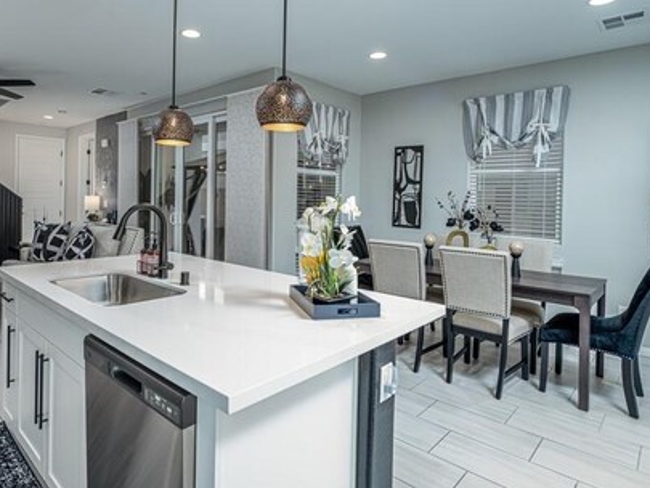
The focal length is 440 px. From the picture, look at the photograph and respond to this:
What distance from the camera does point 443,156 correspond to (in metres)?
5.02

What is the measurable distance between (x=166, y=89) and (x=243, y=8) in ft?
8.81

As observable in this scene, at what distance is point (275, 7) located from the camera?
2.99 m

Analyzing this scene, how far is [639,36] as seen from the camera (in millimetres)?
3723

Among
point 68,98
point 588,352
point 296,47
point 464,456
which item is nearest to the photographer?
point 464,456

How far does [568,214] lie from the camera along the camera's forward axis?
436 centimetres

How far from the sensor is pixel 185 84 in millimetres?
4961

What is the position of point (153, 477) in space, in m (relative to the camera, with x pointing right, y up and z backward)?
(-0.45, -0.60, -1.13)

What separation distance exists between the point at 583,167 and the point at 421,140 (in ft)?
5.29

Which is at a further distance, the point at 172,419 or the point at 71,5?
the point at 71,5

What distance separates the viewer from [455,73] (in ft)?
15.4

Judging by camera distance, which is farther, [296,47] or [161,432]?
[296,47]

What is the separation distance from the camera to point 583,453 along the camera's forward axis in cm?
254

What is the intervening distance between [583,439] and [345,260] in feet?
6.58

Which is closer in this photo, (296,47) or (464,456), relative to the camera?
(464,456)

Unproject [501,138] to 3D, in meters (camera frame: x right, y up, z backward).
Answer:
(1.72, 1.07, -4.57)

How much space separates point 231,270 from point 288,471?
54.9 inches

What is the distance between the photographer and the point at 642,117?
13.0ft

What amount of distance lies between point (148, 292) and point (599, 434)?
260 centimetres

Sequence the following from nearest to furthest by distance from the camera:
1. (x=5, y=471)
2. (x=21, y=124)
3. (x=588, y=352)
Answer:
1. (x=5, y=471)
2. (x=588, y=352)
3. (x=21, y=124)

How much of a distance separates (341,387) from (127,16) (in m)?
3.14

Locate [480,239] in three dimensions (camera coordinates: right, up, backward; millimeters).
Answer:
(1518, 63, -4635)

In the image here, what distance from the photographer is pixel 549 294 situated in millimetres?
3084
